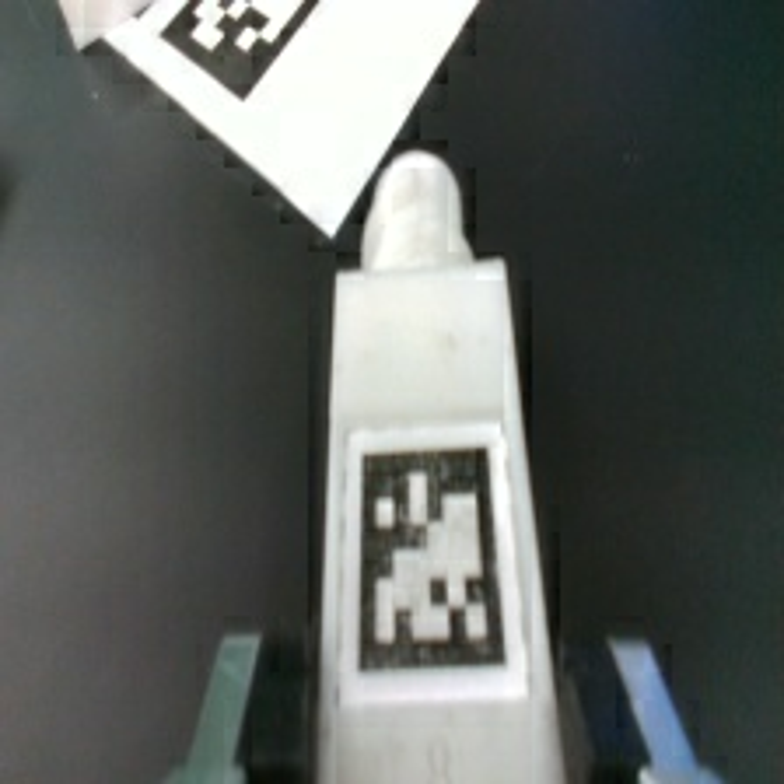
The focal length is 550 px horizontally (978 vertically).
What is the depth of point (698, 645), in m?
0.10
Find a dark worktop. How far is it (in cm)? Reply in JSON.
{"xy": [106, 421], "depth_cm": 13.7}
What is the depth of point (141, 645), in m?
0.11
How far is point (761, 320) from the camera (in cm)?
12.3
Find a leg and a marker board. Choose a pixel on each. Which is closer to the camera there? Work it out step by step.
Leg: pixel (428, 421), depth: about 7.8 cm
Marker board: pixel (299, 89), depth: about 17.8 cm
Depths: 7.8 < 17.8
Closer: leg
